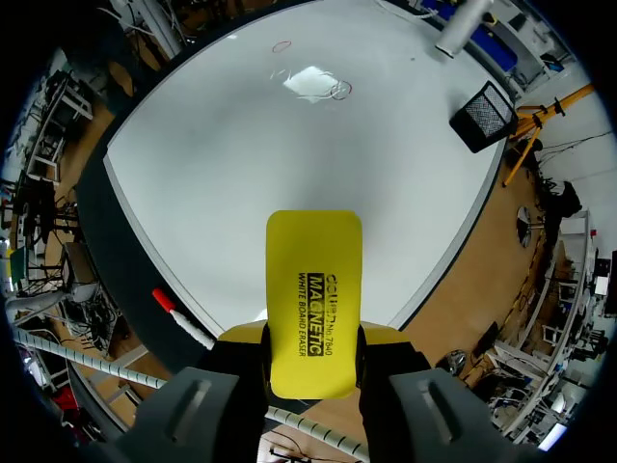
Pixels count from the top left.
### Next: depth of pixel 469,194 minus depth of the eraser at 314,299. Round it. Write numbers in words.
six inches

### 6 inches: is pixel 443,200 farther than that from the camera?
yes

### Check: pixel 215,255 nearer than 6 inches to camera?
no

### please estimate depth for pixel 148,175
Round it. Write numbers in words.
nine inches

